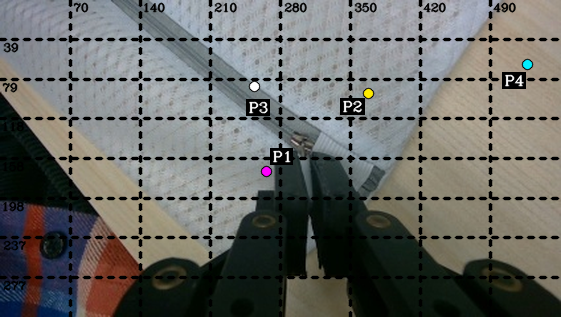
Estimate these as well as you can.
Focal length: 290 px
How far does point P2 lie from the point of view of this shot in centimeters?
12.2 centimetres

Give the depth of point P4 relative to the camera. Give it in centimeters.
11.3 centimetres

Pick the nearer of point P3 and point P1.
point P1

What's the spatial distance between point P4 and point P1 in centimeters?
11.2 centimetres

